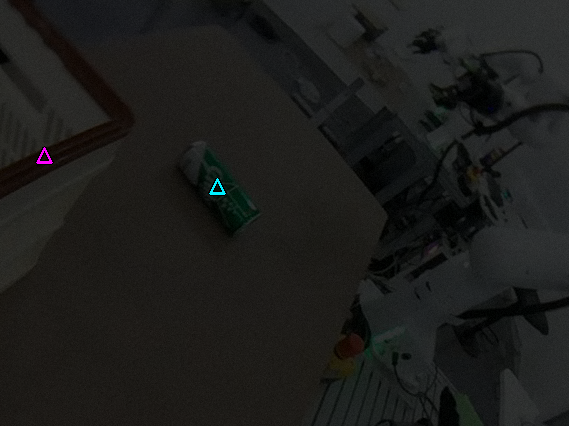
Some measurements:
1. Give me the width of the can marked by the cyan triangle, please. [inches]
2.1
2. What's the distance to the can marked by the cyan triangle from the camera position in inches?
25.5
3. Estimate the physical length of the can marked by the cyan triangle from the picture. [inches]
5.2
